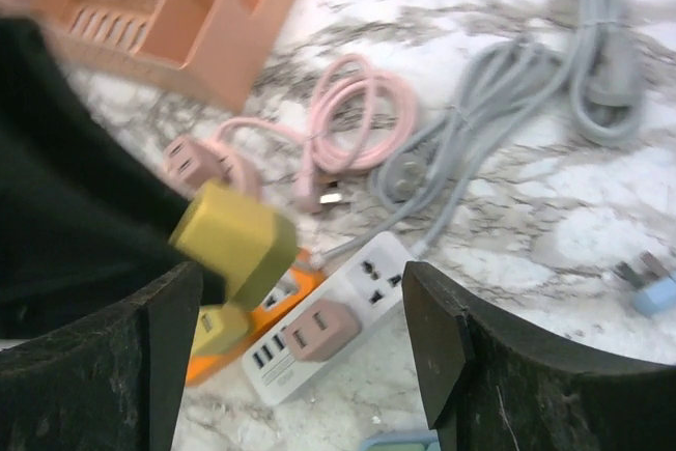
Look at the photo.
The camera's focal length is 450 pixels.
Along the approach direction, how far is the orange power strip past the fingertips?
101 millimeters

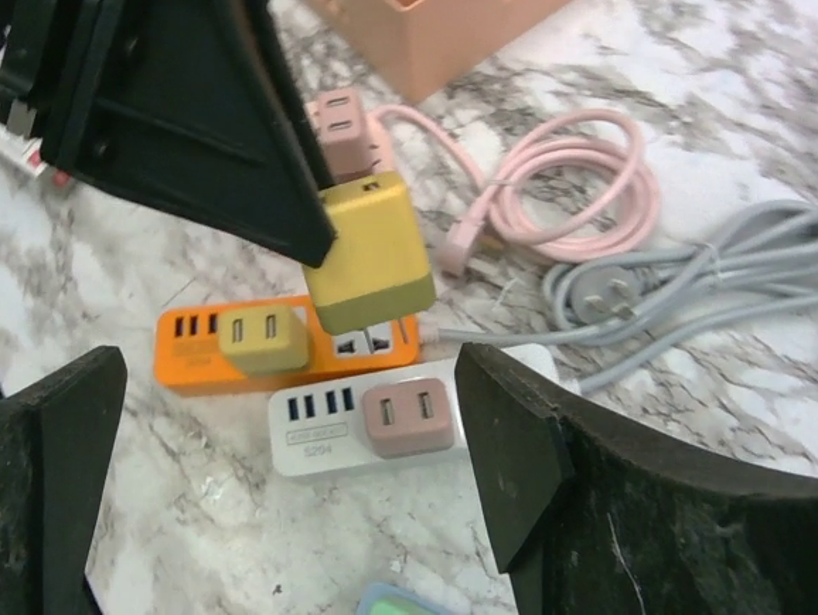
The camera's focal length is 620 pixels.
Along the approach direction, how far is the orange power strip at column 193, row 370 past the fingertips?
110 millimeters

